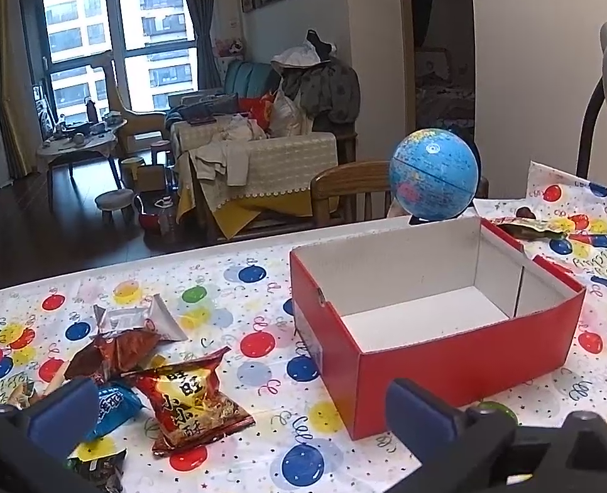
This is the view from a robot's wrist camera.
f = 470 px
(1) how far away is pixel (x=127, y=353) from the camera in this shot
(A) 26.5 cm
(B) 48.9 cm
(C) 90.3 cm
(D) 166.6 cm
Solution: B
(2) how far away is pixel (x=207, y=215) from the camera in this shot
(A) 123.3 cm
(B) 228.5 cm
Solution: B
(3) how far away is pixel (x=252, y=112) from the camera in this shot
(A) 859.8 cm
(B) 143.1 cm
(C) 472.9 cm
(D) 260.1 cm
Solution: D
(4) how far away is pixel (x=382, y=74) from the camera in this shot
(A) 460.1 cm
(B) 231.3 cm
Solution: B
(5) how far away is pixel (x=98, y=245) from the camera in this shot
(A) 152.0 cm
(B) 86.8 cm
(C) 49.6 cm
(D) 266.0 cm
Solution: D
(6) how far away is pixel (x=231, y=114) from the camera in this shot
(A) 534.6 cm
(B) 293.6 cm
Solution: B
